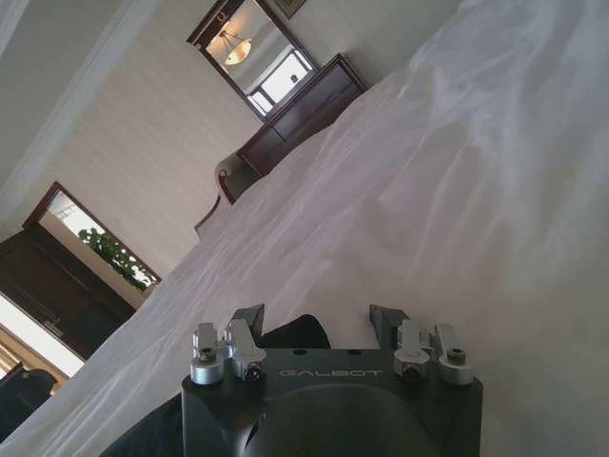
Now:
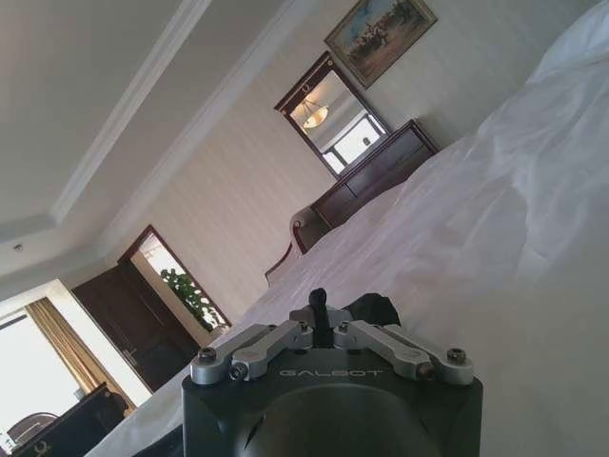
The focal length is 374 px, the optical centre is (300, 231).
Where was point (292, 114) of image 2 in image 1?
[209, 48]
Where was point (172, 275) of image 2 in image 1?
[94, 235]
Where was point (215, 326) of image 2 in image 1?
[148, 284]
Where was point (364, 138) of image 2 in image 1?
[292, 75]
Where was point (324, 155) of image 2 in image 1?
[251, 96]
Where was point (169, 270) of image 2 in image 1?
[90, 230]
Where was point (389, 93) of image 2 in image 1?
[315, 24]
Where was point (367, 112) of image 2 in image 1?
[293, 47]
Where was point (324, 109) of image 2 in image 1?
[246, 42]
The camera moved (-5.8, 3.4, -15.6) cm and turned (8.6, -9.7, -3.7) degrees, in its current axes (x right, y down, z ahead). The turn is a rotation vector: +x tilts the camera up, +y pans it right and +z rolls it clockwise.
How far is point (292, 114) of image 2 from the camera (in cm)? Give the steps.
In image 1: (209, 48)
Lens distortion: small
With the camera's turn undone = (209, 48) rotated by (-8.6, 9.7, 3.7) degrees = (287, 114)
Disparity in x = 287 - 292 = -5 px, too small to triangulate
Depth ≈ 374.3 cm
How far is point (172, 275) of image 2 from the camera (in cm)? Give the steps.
In image 1: (94, 235)
Lens distortion: small
With the camera's turn undone = (94, 235) rotated by (-8.6, 9.7, 3.7) degrees = (167, 279)
Disparity in x = 167 - 172 = -5 px, too small to triangulate
Depth ≈ 526.7 cm
